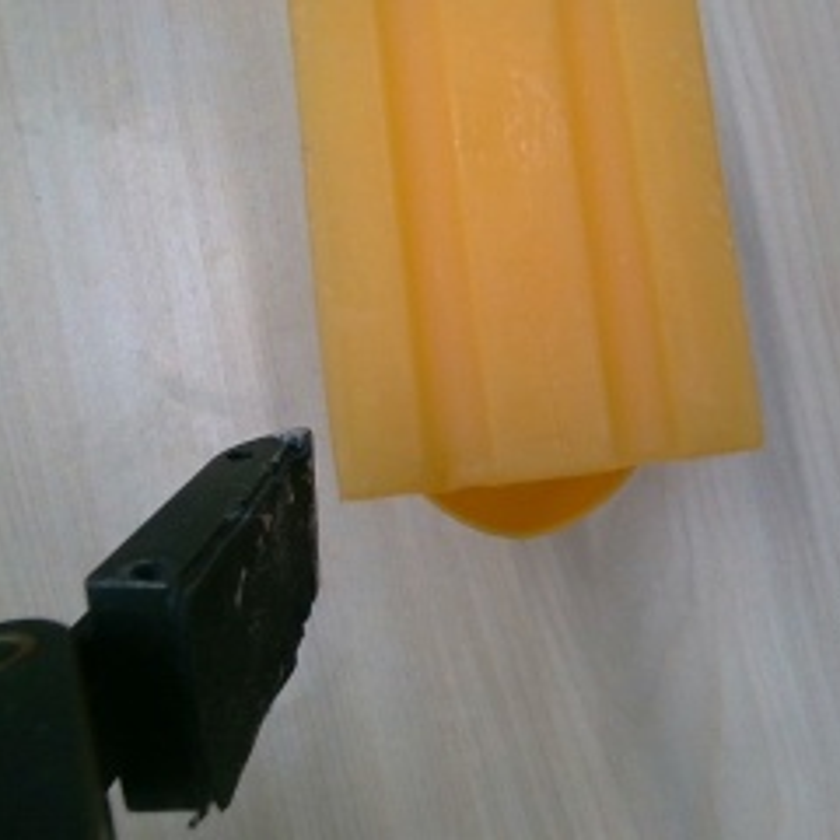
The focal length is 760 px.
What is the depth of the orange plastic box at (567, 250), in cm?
12.8
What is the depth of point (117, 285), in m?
0.209
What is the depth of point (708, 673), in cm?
20.8
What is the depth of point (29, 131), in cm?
21.1
